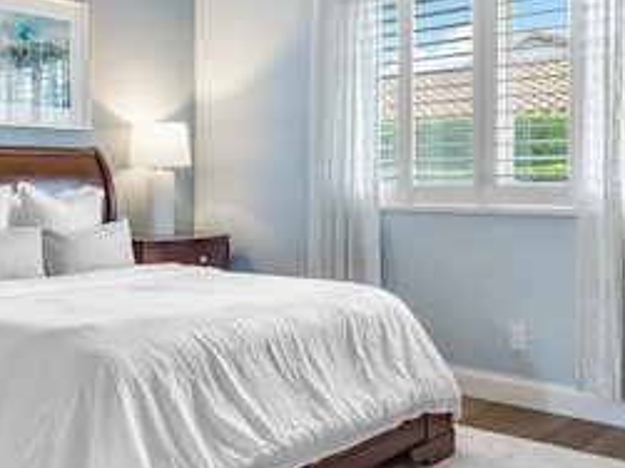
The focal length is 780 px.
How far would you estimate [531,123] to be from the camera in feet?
13.1

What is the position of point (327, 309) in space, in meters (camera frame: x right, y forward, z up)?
(0.05, 2.88, -0.27)

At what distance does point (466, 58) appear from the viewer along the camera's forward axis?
13.8 ft

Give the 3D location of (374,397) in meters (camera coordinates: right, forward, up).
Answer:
(0.22, 2.89, -0.59)

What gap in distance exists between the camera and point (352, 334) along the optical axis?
9.58 feet

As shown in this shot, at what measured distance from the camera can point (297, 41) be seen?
4936 millimetres

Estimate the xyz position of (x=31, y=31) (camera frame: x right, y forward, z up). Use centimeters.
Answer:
(-167, 448, 121)

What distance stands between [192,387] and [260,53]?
3.30m

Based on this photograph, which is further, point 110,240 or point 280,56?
point 280,56

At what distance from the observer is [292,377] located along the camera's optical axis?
2.61m

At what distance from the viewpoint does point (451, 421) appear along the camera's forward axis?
3.37 metres

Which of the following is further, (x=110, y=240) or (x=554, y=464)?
(x=110, y=240)

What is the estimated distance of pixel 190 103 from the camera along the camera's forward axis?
5.52 meters

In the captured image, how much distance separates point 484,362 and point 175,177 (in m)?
2.44

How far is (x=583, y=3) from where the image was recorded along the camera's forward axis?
371cm

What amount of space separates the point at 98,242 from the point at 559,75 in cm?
244

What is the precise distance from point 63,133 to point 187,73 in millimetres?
1119

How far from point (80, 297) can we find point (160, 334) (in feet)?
2.52

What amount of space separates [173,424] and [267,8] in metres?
3.53

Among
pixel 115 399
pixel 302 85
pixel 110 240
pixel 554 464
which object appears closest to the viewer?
pixel 115 399

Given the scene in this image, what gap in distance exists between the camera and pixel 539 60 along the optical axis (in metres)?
3.94

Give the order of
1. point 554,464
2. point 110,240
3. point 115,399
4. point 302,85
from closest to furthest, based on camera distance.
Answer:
point 115,399 < point 554,464 < point 110,240 < point 302,85

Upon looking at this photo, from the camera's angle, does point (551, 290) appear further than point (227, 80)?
No
